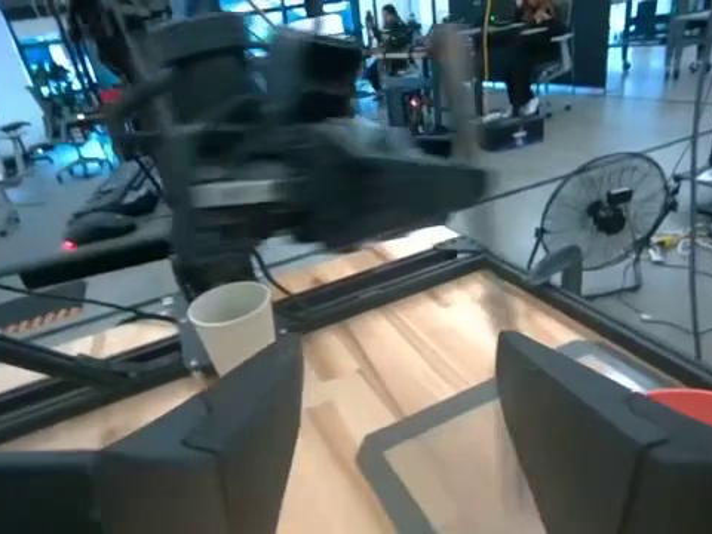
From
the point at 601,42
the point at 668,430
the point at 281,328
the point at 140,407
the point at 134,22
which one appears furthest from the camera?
the point at 601,42

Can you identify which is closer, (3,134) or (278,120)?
(278,120)

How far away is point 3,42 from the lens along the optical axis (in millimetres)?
4265

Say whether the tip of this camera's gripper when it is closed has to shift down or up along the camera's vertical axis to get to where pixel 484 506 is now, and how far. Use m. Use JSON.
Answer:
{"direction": "down", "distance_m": 0.165}

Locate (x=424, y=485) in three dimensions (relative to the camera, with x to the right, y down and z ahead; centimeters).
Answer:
(5.7, 17.9, 39.1)

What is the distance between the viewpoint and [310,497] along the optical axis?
39.6cm

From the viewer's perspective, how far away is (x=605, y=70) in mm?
5204

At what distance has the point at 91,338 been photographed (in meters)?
0.67

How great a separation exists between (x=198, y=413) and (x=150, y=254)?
32.95 inches

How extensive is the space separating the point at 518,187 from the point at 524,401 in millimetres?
3570

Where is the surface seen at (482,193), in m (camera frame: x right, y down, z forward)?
(0.053, -0.031, 0.202)

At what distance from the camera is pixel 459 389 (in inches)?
19.14

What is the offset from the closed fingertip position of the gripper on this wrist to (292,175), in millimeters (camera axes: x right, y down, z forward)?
(-40, -61, 114)

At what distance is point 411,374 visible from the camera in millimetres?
515

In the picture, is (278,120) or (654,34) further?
(654,34)

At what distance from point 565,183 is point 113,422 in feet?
6.26

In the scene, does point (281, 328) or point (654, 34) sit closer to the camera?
point (281, 328)

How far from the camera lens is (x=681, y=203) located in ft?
8.91

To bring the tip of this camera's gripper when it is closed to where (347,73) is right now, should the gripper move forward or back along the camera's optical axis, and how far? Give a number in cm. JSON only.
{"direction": "forward", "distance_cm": 15.0}

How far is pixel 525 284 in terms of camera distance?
620 millimetres

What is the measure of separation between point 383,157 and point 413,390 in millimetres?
332

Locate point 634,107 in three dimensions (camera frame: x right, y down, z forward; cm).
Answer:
(290.3, -166.3, 497.6)

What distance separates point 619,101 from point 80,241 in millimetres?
5781

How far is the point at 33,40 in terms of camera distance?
4366 millimetres

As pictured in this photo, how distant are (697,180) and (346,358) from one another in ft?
9.68

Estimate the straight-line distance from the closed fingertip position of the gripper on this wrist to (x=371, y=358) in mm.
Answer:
450

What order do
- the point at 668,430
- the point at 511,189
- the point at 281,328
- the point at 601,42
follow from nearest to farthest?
the point at 668,430, the point at 281,328, the point at 511,189, the point at 601,42
